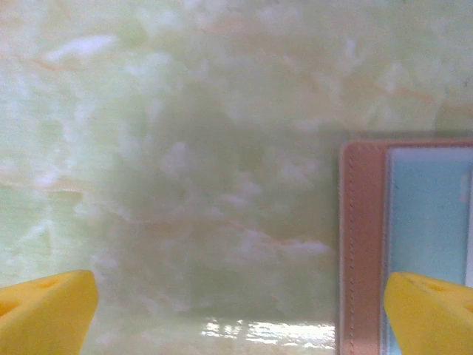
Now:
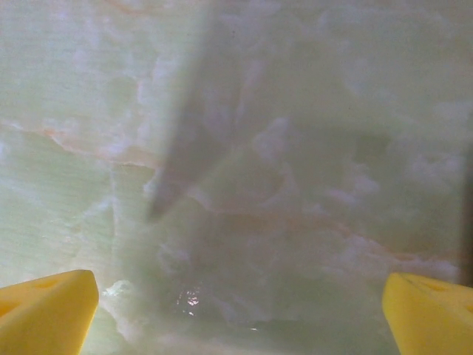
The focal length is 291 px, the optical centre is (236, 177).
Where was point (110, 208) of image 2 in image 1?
[46, 230]
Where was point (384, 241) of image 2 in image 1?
[271, 231]
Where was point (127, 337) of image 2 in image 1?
hidden
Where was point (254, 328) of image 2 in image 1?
[177, 318]
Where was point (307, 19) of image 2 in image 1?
[193, 66]
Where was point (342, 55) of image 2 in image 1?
[221, 91]
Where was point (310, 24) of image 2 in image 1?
[195, 69]
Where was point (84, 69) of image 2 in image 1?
[17, 116]
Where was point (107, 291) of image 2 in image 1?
hidden
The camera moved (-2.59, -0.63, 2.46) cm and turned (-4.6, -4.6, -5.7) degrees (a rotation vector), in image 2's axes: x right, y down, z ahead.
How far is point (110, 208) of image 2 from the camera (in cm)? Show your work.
In image 1: (46, 230)
Lens distortion: small
With the camera's turn undone = (46, 230) rotated by (4.6, 4.6, 5.7) degrees = (76, 187)
Shift in x = 76 − 110 = -34 px
Pixels from centre = 76 − 236 = -160 px
Depth = (focal length × move right − pixels from centre × move ahead) / shift = (291 × (-2.59) − (-160) × 2.46) / (-34) = (-753.69 − (-393.6)) / (-34) = -360.09 / (-34) = 10.6 cm
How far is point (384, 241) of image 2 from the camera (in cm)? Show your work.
In image 1: (271, 231)
Lens distortion: small
With the camera's turn undone = (271, 231) rotated by (4.6, 4.6, 5.7) degrees = (290, 212)
Shift in x = 290 − 384 = -94 px
Pixels from centre = 290 − 236 = 54 px
Depth = (focal length × move right − pixels from centre × move ahead) / shift = (291 × (-2.59) − 54 × 2.46) / (-94) = (-753.69 − 132.84) / (-94) = -886.53 / (-94) = 9.4 cm
